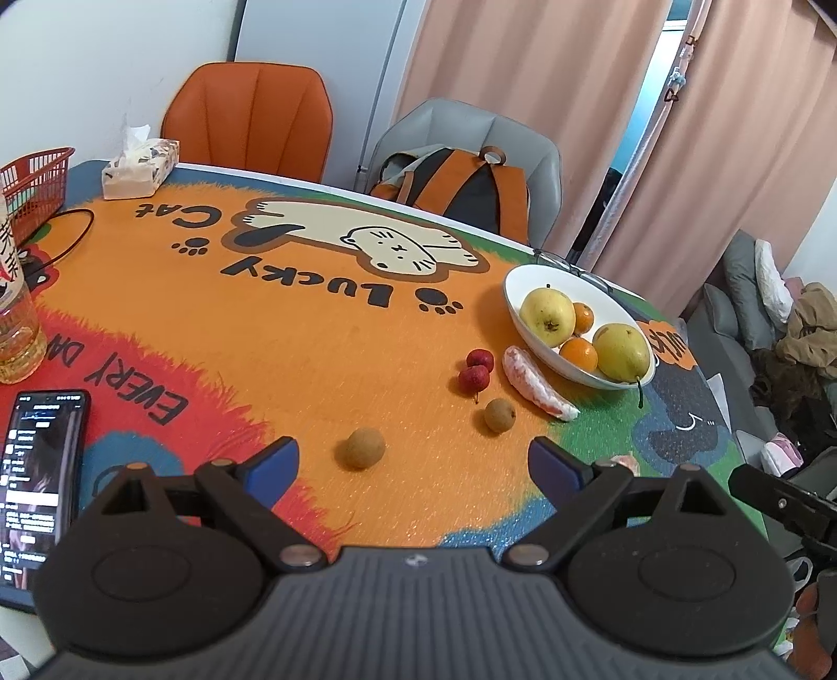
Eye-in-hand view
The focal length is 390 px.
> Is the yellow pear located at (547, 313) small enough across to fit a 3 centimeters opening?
No
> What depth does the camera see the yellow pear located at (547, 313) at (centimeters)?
I'd estimate 36.1 centimeters.
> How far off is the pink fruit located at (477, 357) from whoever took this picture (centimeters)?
Estimated at 34.2 centimeters.
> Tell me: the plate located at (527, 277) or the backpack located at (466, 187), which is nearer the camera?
The plate is closest.
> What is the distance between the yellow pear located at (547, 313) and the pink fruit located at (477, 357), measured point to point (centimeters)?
Around 8.7 centimeters, point to point.
